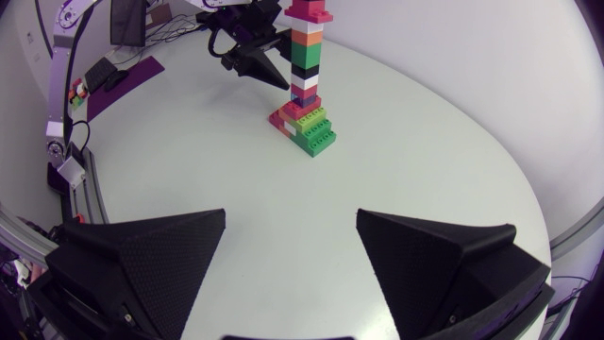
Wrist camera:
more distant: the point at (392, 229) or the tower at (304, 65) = The tower at (304, 65)
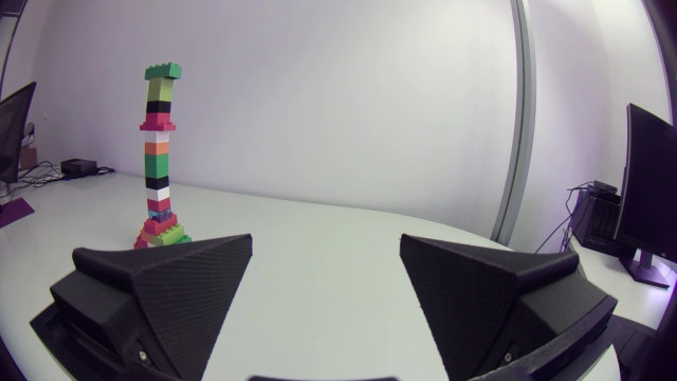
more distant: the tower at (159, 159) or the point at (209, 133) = The point at (209, 133)
